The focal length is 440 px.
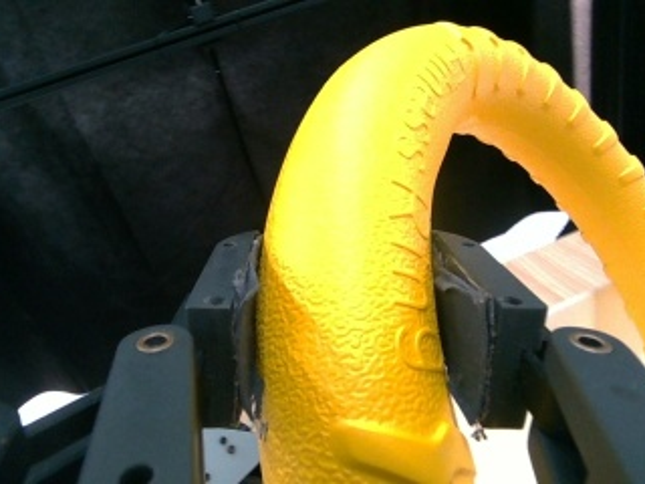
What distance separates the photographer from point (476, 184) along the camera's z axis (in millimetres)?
1436

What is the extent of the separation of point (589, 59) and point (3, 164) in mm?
1587

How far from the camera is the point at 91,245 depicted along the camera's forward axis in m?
1.16

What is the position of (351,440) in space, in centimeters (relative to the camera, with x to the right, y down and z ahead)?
(0.5, 3.3, 7.2)

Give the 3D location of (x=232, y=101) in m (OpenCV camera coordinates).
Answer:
(-0.238, -0.371, 1.150)

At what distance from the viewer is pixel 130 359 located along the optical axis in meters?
0.07

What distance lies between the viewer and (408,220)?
8.6 cm

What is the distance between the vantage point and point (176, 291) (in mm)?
1268

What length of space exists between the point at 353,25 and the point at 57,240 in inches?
38.06

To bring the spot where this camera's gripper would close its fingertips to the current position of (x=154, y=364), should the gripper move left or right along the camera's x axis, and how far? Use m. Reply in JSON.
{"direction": "left", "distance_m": 0.030}

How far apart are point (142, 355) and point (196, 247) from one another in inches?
48.06

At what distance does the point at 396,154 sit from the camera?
0.09m

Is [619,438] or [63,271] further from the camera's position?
[63,271]

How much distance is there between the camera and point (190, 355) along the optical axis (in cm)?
6.6

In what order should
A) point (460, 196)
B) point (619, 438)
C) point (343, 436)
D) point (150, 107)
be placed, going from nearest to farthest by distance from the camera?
point (619, 438) < point (343, 436) < point (150, 107) < point (460, 196)

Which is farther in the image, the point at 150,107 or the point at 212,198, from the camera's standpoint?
the point at 212,198

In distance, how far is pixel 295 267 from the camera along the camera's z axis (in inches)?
3.32

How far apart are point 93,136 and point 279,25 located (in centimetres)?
53.9

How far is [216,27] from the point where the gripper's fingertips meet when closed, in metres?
1.04

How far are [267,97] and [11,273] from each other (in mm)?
841

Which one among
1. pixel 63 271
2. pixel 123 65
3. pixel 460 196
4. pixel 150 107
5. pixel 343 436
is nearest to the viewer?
pixel 343 436

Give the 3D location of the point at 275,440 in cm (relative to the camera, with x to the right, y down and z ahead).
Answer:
(-0.9, 3.7, 8.0)

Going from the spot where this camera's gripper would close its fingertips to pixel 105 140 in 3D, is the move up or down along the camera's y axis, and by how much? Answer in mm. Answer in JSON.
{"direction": "up", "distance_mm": 260}

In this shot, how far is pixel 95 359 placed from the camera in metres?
1.31

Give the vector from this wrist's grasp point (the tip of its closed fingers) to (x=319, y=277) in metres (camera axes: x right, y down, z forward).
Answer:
(-0.006, 0.000, -0.031)

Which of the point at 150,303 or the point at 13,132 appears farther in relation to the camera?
the point at 150,303

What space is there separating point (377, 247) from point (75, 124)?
1.16 m
